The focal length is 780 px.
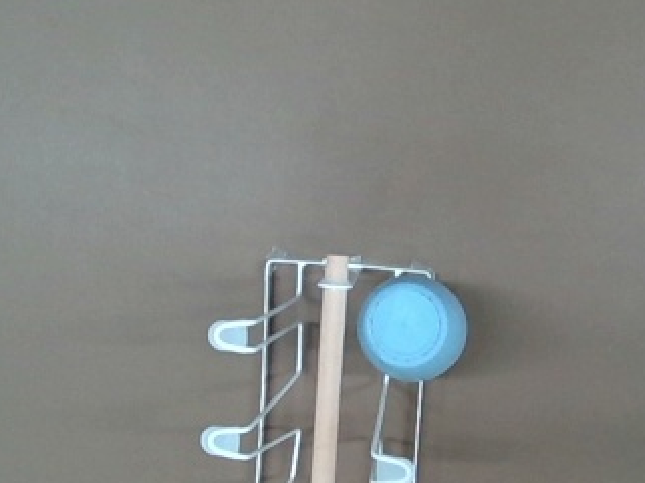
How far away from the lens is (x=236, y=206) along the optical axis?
639 millimetres

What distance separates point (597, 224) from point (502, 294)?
9.5 cm

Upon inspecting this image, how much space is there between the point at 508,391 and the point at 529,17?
0.299 m

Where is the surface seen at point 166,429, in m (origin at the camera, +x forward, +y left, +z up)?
(0.648, 0.127, -0.156)

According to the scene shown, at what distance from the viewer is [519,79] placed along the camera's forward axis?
24.31 inches

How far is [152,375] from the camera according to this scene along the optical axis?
0.648 meters

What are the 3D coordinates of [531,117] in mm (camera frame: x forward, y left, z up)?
(617, -166, 98)

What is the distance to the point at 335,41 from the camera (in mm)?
630

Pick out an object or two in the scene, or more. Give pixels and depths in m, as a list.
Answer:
- cup (412,327): 0.474 m
- rod (323,445): 0.464 m

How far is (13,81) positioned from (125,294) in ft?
0.617

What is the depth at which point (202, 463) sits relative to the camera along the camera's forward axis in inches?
25.41

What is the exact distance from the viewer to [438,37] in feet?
2.044

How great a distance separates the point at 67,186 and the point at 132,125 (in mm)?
71

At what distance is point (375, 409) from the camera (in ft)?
2.070

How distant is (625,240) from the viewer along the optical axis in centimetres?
61.1
